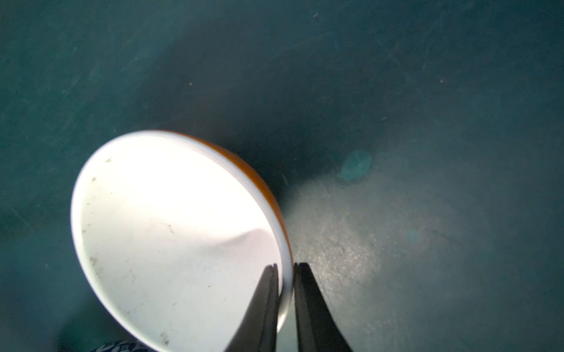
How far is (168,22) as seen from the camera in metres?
0.13

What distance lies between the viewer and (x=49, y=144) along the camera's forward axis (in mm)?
177

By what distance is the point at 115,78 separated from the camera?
5.82 inches

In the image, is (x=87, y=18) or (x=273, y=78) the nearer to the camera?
(x=273, y=78)

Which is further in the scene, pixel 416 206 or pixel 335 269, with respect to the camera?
pixel 335 269

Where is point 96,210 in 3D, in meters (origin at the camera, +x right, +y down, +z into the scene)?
(-0.098, 0.021, 0.104)

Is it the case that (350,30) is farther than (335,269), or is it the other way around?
(335,269)

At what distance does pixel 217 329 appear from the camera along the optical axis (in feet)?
0.36

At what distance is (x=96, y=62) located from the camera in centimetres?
14.9

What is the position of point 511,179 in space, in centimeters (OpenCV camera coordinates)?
(12.5, 0.5, 10.6)

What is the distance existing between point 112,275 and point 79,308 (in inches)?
7.37

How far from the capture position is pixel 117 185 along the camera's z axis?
0.10 m

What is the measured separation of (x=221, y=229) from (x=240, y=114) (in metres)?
0.07

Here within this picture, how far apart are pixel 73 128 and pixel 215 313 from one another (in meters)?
0.18

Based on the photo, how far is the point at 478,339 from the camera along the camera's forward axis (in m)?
0.13

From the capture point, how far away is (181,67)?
13.4 cm

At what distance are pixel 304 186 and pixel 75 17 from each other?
0.669 feet
